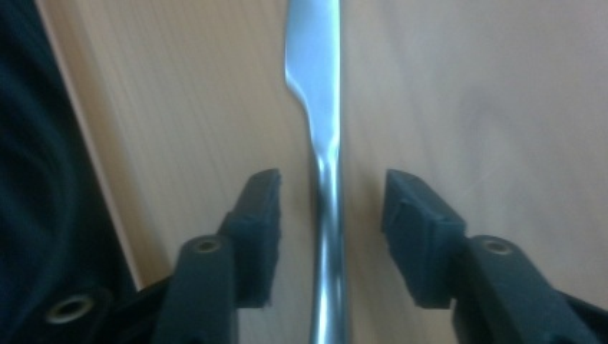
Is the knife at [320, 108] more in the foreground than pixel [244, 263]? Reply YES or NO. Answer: NO.
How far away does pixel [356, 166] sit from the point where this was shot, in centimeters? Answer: About 12.5 cm.
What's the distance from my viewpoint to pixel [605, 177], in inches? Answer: About 4.6 in.
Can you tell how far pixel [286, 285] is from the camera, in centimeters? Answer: About 12.9 cm.
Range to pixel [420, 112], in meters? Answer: About 0.122 m.
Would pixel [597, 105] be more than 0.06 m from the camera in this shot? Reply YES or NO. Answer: YES.
